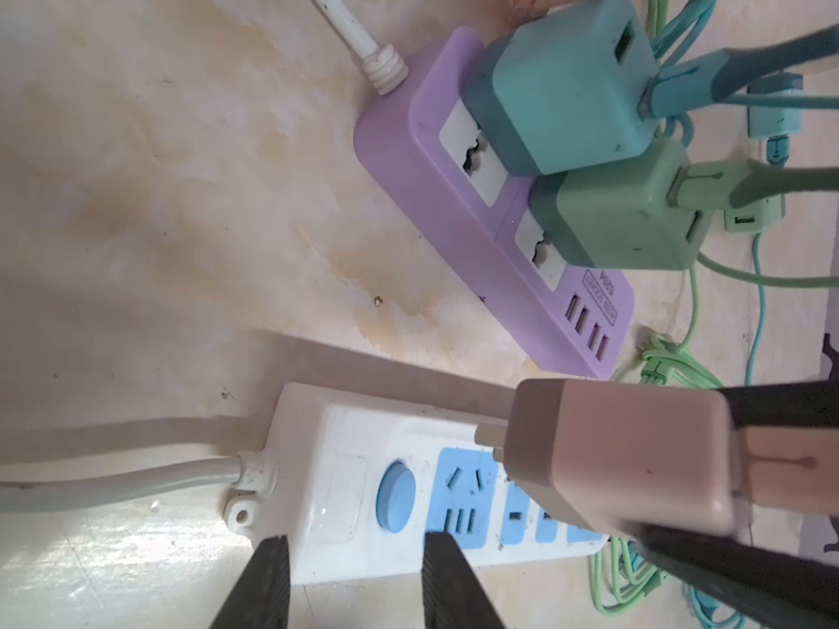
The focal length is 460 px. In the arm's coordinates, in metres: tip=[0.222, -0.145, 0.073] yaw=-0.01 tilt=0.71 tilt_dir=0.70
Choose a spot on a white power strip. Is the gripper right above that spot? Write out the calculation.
White power strip: pixel (338, 435)
Going straight down, the gripper lands at: (253, 480)
Gap right in the picture ≈ 0.020 m
Gap up in the picture ≈ 0.013 m
Picture right, in the arm's axes = (cos(yaw), sin(yaw)) = (cos(-0.01), sin(-0.01)) = (1.000, -0.010)
Picture up, in the arm's axes = (-sin(yaw), cos(yaw)) = (0.010, 1.000)
Move = gap right · picture right + gap up · picture up = 0.020 · (1.000, -0.010) + 0.013 · (0.010, 1.000) = (0.020, 0.013) m
New position = tip + move = (0.222, -0.145) + (0.020, 0.013) = (0.242, -0.132) m
Distance to move = √(0.020² + 0.013²) = 0.024 m
Lined up (within 0.02 m)? 0.024 ≥ 0.02, so no
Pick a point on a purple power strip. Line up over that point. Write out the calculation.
Purple power strip: pixel (570, 325)
Going straight down, the gripper lands at: (253, 480)
Gap right in the picture ≈ 0.138 m
Gap up in the picture ≈ 0.039 m
Picture right, in the arm's axes = (cos(yaw), sin(yaw)) = (cos(-0.01), sin(-0.01)) = (1.000, -0.010)
Picture up, in the arm's axes = (-sin(yaw), cos(yaw)) = (0.010, 1.000)
Move = gap right · picture right + gap up · picture up = 0.138 · (1.000, -0.010) + 0.039 · (0.010, 1.000) = (0.138, 0.038) m
New position = tip + move = (0.222, -0.145) + (0.138, 0.038) = (0.360, -0.107) m
Distance to move = √(0.138² + 0.038²) = 0.143 m
Already lined up (within 0.02 m)? 0.143 ≥ 0.02, so no
